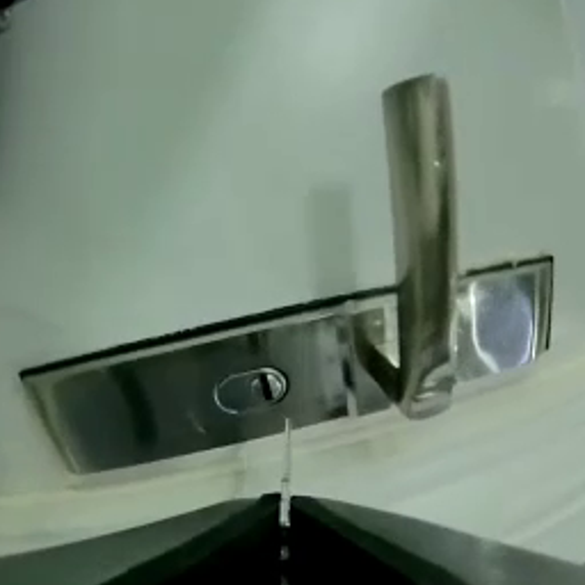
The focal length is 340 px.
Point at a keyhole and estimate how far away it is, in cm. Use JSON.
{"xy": [250, 391], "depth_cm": 18.4}
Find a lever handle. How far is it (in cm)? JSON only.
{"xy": [414, 215], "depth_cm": 11.7}
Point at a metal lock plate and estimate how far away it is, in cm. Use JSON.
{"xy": [151, 405], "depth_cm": 17.9}
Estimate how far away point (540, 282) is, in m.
0.20
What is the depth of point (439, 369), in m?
0.14
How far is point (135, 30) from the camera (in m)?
0.12
